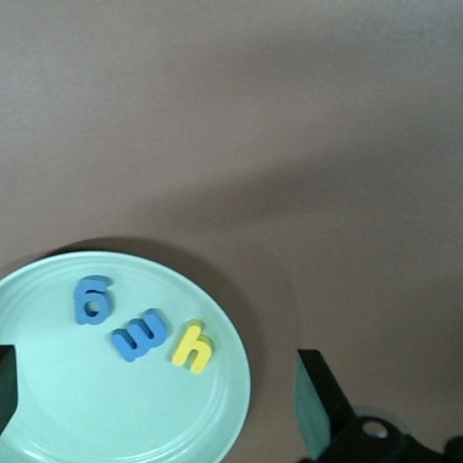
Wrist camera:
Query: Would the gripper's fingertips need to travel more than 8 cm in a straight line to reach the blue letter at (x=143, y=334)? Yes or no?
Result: Yes
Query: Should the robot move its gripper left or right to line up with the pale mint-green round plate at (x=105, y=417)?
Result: left
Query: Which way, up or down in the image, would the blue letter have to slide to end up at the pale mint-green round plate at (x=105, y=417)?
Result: down
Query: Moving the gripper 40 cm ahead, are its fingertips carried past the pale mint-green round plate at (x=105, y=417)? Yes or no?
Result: Yes
